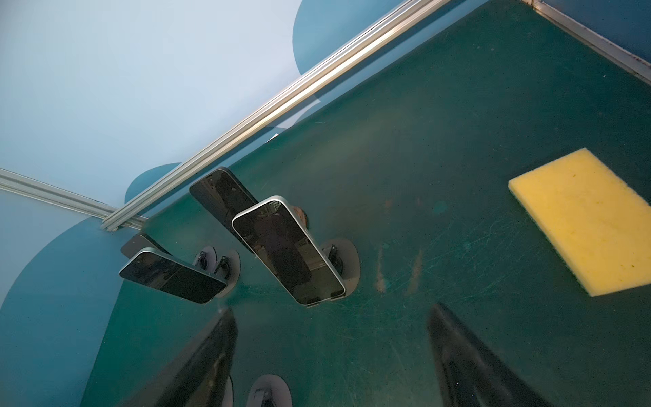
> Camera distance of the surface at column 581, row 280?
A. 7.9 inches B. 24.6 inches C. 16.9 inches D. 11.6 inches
A
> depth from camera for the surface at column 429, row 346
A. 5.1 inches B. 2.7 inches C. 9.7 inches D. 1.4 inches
C
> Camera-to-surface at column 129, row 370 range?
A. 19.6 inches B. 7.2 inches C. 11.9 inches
A
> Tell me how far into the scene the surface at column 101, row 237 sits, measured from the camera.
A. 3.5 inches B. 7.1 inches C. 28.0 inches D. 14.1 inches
C
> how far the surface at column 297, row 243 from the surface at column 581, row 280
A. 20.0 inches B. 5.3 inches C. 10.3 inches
C
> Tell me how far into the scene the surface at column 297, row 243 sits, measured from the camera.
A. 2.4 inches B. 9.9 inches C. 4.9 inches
B
